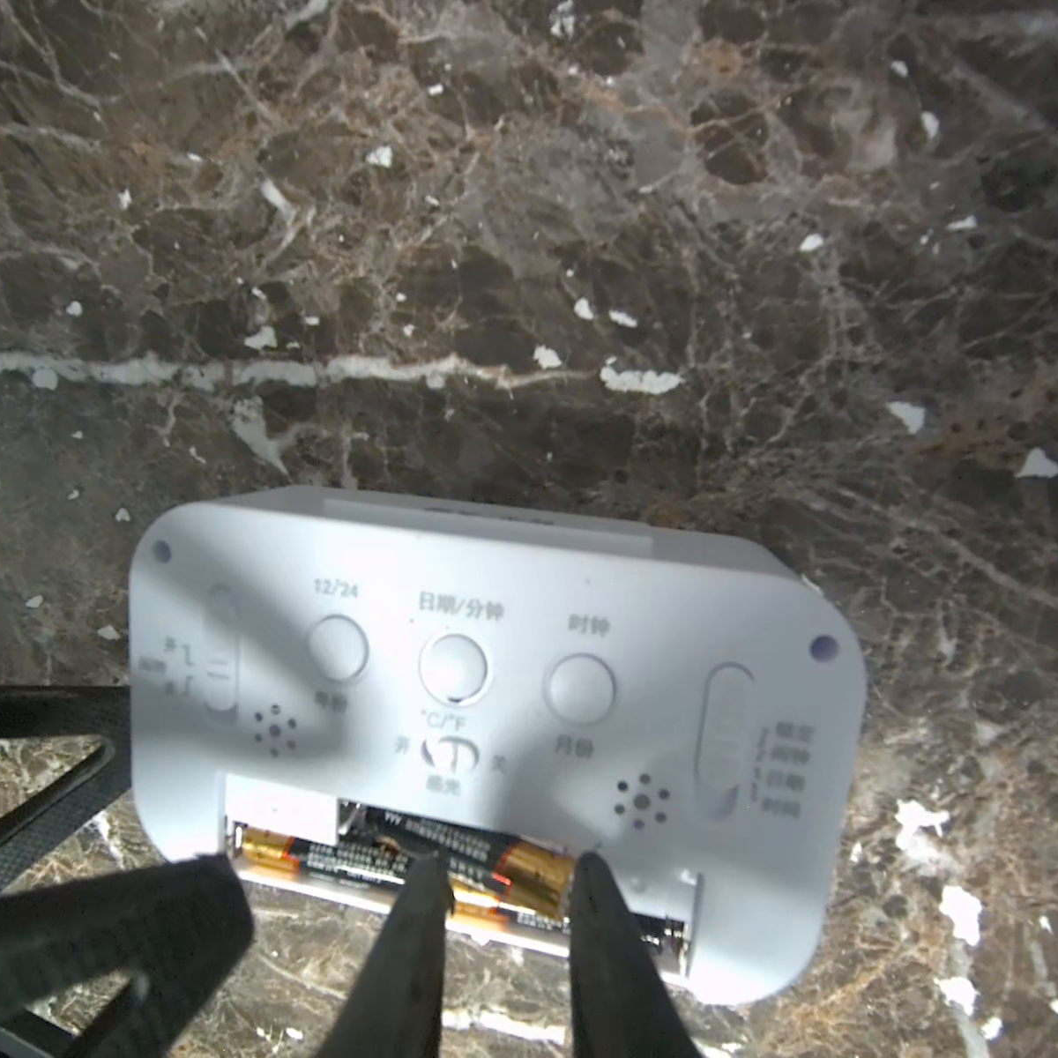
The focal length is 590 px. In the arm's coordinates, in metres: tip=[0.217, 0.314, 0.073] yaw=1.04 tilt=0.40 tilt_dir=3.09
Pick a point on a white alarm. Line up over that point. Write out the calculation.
White alarm: pixel (489, 642)
Going straight down, the gripper lands at: (521, 832)
Error right in the picture: about -0.006 m
Error up in the picture: about 0.032 m
Picture right, in the arm's axes = (cos(yaw), sin(yaw)) = (cos(1.04), sin(1.04)) = (0.506, 0.862)
Picture up, in the arm's axes = (-sin(yaw), cos(yaw)) = (-0.862, 0.506)
Move = error right * picture right + error up * picture up = -0.006 * (0.506, 0.862) + 0.032 * (-0.862, 0.506) = (-0.031, 0.011) m
Goal = tip + move = (0.217, 0.314) + (-0.031, 0.011) = (0.186, 0.325) m
Distance to move = sqrt((-0.031)^2 + 0.011^2) = 0.033 m
Lined up to begin with (within 0.02 m)? 0.033 >= 0.02, so no
